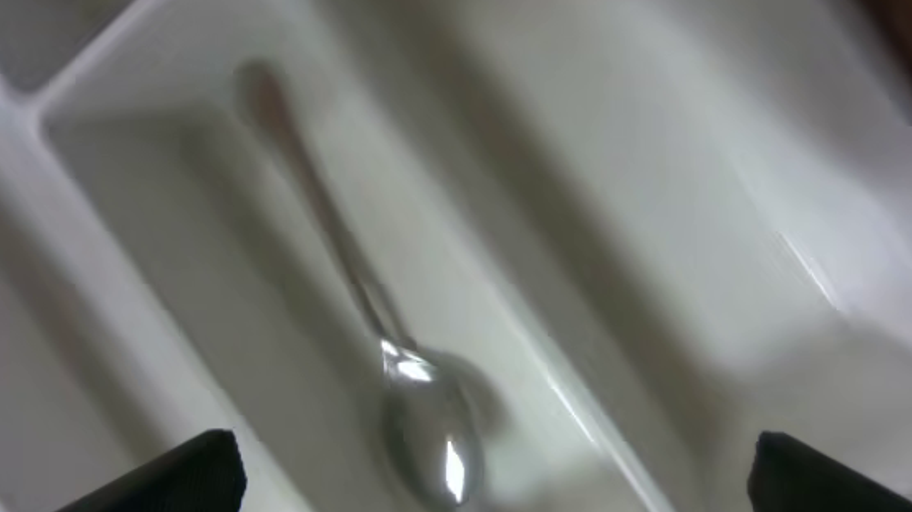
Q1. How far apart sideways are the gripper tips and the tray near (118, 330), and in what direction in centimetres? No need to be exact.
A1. 17 centimetres to the left

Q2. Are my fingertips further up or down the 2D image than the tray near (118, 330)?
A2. down

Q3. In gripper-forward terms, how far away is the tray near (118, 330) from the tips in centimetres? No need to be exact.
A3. 13 centimetres

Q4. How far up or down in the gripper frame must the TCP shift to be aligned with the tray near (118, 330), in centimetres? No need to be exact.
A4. 5 centimetres down

